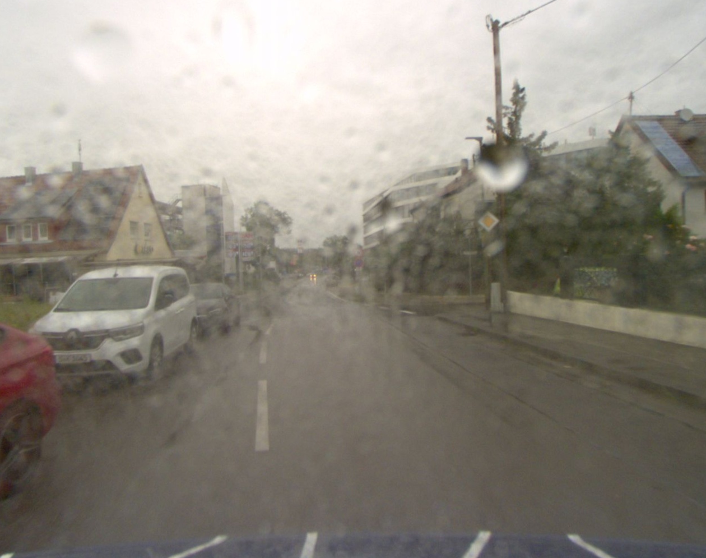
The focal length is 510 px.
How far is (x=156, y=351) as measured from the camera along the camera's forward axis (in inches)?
304

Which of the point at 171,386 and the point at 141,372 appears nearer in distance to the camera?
the point at 141,372

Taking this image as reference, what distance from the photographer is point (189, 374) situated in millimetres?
8830

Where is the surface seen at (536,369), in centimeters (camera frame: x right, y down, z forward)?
(315, 157, 919)

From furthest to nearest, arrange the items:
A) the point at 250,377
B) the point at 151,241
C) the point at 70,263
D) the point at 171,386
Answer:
the point at 151,241, the point at 70,263, the point at 250,377, the point at 171,386

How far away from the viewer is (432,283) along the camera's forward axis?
28.6m

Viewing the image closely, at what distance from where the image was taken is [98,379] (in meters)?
6.77

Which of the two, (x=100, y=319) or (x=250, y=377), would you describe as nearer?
(x=100, y=319)

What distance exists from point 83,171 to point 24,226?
5530 mm

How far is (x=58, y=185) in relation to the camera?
3352 cm

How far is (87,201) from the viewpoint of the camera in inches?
1259

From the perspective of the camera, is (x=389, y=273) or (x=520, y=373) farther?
(x=389, y=273)

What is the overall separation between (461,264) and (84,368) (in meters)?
23.0

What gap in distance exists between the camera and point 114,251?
1187 inches

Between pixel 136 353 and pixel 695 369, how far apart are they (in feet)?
29.1

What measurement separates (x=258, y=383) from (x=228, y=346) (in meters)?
4.38

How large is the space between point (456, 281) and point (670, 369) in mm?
17938

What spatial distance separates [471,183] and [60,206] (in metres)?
26.5

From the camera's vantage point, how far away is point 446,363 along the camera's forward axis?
9637 mm

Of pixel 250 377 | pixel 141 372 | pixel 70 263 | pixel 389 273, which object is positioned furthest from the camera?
pixel 389 273

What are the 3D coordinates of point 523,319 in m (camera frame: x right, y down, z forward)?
(5.01, 1.21, 15.69)

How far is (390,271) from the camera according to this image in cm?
3689

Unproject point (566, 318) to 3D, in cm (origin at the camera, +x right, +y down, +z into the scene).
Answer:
(536, 100, 1346)
